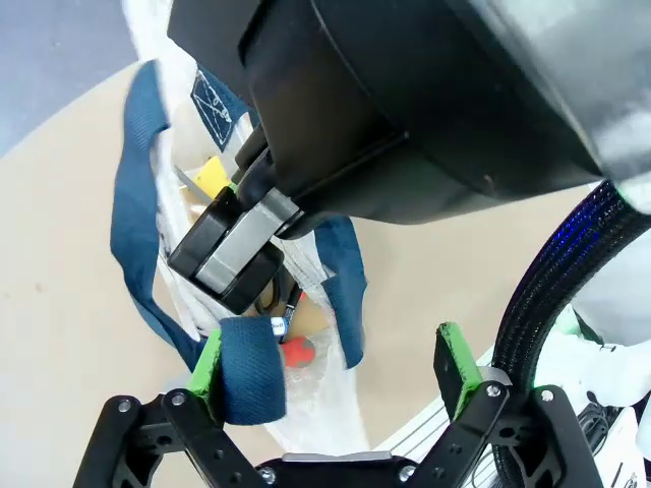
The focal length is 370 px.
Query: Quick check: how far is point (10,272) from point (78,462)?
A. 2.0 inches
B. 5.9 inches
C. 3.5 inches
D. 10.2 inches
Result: D
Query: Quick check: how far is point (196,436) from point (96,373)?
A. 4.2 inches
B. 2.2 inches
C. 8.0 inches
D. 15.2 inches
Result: D
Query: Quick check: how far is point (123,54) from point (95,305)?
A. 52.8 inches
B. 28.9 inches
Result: A
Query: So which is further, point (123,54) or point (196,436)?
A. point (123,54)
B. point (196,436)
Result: A
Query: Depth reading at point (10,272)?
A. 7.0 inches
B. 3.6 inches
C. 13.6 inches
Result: C
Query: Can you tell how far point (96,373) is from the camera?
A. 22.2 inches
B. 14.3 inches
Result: B
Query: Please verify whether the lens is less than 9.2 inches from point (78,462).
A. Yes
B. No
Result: B
